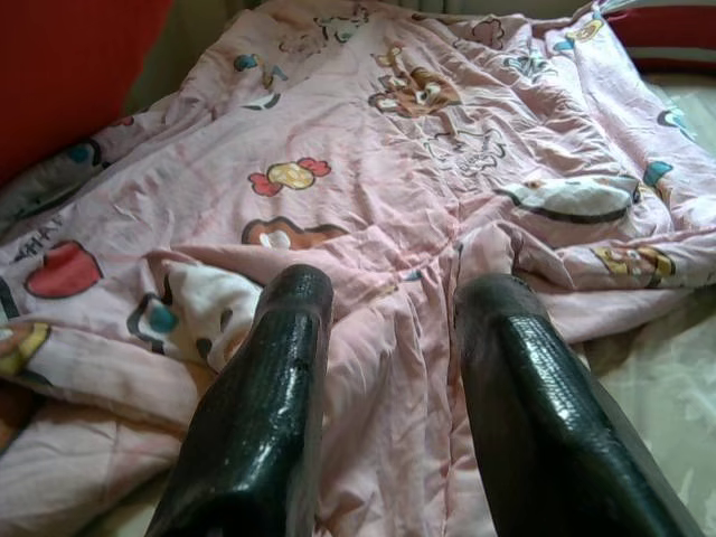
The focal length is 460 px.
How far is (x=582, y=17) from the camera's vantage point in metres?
1.02

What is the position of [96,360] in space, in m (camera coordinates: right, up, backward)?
(-0.199, -0.070, -0.340)

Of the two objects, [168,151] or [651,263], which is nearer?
[651,263]

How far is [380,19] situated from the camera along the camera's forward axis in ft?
3.81

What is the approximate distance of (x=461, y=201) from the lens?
1.743 ft

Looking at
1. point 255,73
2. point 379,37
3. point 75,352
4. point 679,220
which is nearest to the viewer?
point 75,352

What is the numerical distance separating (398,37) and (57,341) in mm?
1012

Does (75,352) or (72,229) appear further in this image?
(72,229)

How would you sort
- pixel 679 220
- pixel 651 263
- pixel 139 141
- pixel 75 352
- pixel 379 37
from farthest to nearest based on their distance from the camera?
pixel 379 37
pixel 139 141
pixel 679 220
pixel 651 263
pixel 75 352

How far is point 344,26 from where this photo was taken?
1096 mm

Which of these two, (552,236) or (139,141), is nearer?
(552,236)

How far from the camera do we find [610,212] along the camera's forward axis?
497 millimetres

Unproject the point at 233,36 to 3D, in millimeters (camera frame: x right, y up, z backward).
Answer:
(-253, 471, -905)

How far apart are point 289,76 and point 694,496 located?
0.87 meters

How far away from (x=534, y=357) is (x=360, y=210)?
499 millimetres

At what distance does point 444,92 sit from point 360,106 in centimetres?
16.5

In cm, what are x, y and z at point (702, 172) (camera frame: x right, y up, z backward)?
(46.0, 12.8, -59.3)

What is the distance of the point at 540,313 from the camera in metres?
0.08

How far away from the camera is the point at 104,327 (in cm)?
36.9

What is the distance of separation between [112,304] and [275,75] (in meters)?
0.63

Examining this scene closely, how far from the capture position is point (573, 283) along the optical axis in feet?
1.45

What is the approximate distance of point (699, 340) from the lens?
17.09 inches

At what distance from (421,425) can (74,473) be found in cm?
24.1
